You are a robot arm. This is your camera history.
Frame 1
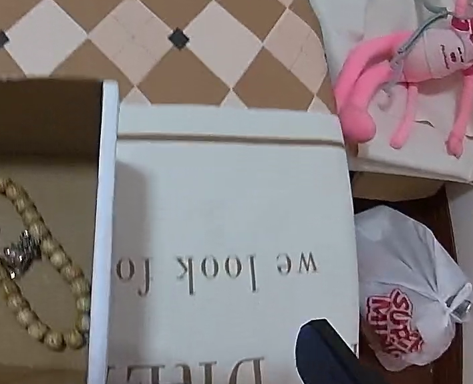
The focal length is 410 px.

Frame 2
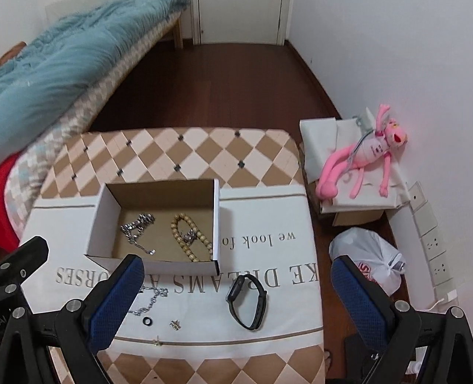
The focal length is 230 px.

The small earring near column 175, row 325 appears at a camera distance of 26.2 cm.
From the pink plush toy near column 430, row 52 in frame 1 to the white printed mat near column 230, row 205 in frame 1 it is 58.7 cm.
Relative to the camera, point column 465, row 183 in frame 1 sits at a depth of 72.0 cm.
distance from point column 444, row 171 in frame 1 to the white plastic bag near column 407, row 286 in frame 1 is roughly 19.9 cm
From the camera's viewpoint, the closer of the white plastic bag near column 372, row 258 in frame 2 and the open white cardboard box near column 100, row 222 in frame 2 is the open white cardboard box.
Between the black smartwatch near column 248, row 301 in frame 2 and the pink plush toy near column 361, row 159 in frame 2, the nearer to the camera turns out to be the black smartwatch.
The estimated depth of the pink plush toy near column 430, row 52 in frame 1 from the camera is 63.1 cm.
